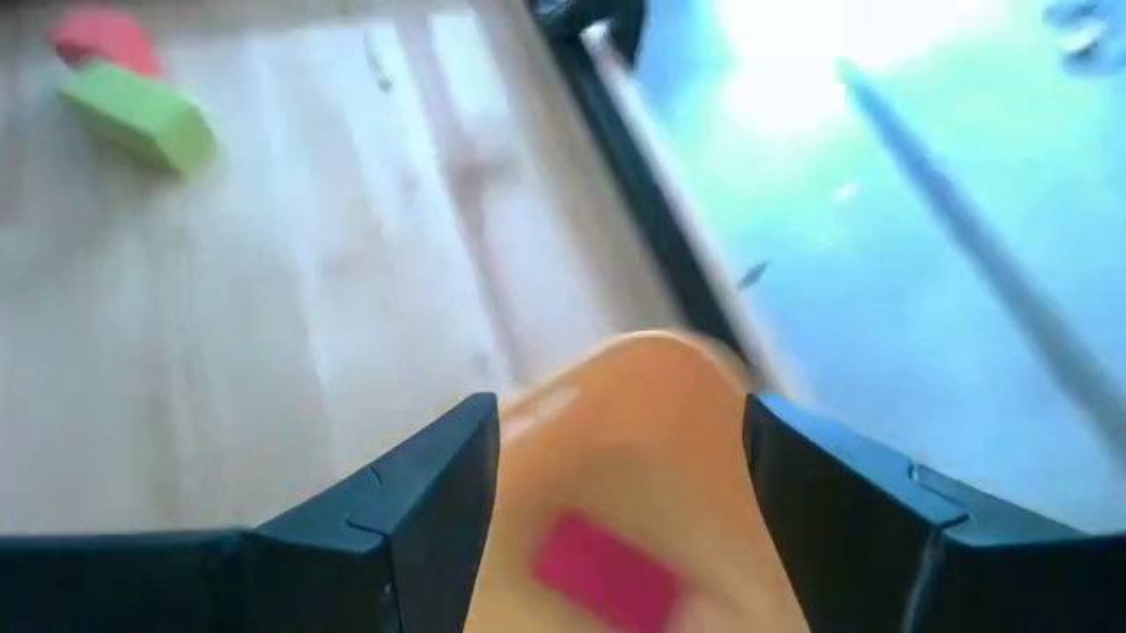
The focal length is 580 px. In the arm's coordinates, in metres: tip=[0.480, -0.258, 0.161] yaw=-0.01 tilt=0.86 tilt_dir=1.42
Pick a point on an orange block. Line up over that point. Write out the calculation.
Orange block: at (99, 34)
Spot straight below the gripper: (545, 527)
Error right in the picture ≈ -0.248 m
Error up in the picture ≈ 0.246 m
Picture right, in the arm's axes = (cos(yaw), sin(yaw)) = (cos(-0.01), sin(-0.01)) = (1.000, -0.010)
Picture up, in the arm's axes = (-sin(yaw), cos(yaw)) = (0.010, 1.000)
Move = error right × picture right + error up × picture up = -0.248 × (1.000, -0.010) + 0.246 × (0.010, 1.000) = (-0.246, 0.248) m
New position = tip + move = (0.480, -0.258) + (-0.246, 0.248) = (0.234, -0.010) m
Length of the move = √((-0.246)² + 0.248²) = 0.349 m
Lined up already (within 0.02 m)? 0.349 ≥ 0.02, so no
